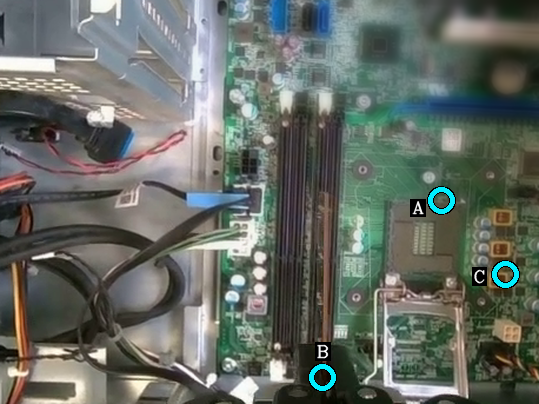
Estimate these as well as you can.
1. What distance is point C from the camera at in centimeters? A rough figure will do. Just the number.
26
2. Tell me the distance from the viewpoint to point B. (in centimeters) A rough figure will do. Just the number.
14
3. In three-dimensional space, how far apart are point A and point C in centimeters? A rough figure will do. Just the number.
6
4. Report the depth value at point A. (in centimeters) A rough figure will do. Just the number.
27
